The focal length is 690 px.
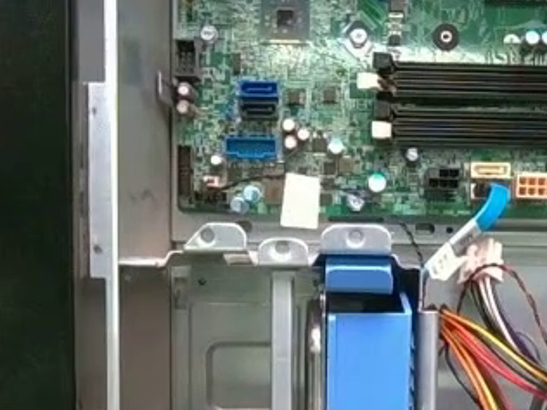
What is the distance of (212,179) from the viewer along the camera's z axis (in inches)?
12.03

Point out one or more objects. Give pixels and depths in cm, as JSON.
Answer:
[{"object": "disk", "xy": [371, 348], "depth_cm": 16.5}]

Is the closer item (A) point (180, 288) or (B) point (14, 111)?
(B) point (14, 111)

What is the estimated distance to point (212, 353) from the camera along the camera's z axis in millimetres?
323

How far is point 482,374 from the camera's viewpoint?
0.248 metres

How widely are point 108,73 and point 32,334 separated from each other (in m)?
0.061

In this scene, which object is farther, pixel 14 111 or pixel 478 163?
pixel 478 163

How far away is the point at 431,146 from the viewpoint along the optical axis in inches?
11.86

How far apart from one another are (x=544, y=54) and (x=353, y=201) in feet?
0.353

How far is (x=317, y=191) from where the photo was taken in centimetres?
26.0

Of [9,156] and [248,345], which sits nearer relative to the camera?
[9,156]

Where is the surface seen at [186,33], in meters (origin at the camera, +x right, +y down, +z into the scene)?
(-0.037, -0.074, 0.318)

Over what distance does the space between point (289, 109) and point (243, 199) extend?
46 mm

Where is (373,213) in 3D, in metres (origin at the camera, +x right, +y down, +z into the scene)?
(0.045, 0.004, 0.307)

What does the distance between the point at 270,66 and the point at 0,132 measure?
0.563ft

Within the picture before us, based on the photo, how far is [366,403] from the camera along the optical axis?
164 mm

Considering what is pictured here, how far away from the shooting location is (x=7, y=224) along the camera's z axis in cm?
15.8

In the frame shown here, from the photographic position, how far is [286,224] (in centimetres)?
25.8
